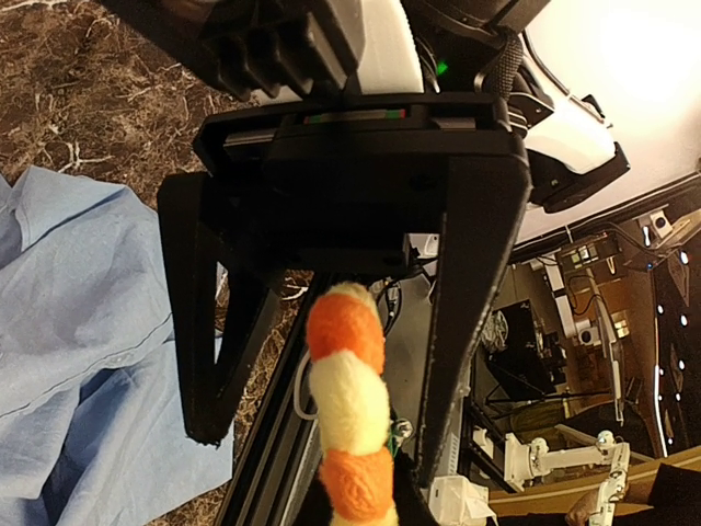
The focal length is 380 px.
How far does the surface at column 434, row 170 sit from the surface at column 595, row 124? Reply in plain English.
I'd say 0.309 m.
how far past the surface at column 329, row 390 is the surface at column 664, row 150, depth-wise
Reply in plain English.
0.477 m more distance.
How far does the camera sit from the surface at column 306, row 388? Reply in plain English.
Roughly 0.471 m.
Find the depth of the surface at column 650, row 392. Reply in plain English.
I'd estimate 3.533 m.
